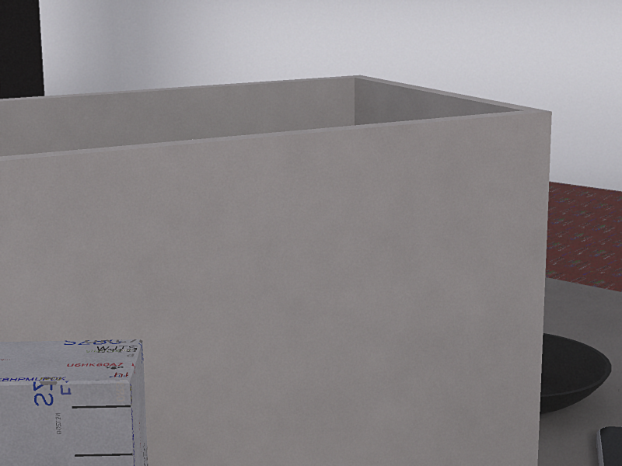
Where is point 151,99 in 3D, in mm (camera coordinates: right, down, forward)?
(-96, -80, 722)

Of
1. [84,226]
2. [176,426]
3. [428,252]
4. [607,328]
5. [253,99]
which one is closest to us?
[84,226]

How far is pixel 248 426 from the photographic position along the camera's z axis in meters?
0.579

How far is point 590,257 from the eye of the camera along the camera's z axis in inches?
171.39

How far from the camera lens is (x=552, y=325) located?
97.9 centimetres

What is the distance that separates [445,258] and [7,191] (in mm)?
227

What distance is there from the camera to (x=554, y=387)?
83.3 centimetres

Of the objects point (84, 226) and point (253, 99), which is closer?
point (84, 226)

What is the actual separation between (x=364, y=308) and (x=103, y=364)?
8.92 inches

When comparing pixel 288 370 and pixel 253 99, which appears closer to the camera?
pixel 288 370

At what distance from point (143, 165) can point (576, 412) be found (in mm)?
400

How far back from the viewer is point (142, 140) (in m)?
0.725

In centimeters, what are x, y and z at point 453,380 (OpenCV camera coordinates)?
(7.5, 7.7, 63.1)

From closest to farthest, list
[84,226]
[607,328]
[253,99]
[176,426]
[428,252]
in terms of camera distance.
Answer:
[84,226] → [176,426] → [428,252] → [253,99] → [607,328]

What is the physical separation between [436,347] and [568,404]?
0.190m

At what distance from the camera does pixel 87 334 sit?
1.740 feet

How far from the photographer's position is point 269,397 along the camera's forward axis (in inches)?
22.87

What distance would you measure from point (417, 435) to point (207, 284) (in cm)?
15.2

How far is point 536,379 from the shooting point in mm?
658

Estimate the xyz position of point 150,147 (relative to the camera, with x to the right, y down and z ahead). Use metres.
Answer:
(-0.070, -0.037, 0.526)

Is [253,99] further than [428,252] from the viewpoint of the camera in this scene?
Yes

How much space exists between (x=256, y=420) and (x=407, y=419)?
3.43 inches

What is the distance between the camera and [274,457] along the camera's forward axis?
0.589 m
